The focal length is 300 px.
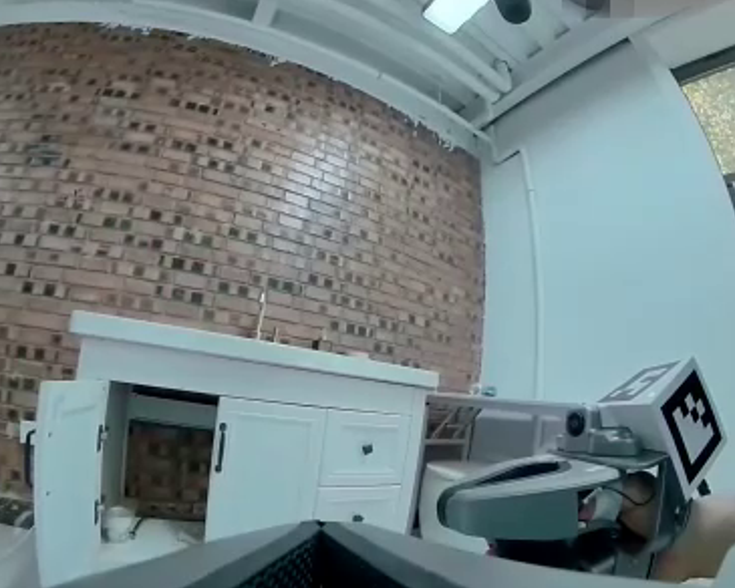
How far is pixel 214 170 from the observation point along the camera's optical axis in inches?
49.57

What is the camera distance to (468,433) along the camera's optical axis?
1.540m

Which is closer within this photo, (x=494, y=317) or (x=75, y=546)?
(x=75, y=546)

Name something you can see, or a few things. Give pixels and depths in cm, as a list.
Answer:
- open door (67, 454): 31.7 cm

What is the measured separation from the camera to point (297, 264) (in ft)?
4.437

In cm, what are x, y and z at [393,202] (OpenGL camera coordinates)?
(14.9, 51.4, -175.3)

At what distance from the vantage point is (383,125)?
1.887 metres

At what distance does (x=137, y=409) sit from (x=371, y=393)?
0.848 meters

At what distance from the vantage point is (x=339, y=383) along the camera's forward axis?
31.80 inches

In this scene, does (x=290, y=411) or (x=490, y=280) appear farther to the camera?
(x=490, y=280)

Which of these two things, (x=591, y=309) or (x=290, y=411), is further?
(x=591, y=309)

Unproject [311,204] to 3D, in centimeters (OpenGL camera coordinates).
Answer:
(-26.0, 43.5, -146.9)

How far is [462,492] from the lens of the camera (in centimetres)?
14.9

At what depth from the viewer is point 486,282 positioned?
2.007 meters

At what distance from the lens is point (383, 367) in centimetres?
85.4

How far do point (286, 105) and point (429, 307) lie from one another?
1.327 metres

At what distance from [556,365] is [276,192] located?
1.595m

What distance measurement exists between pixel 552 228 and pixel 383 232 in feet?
3.192
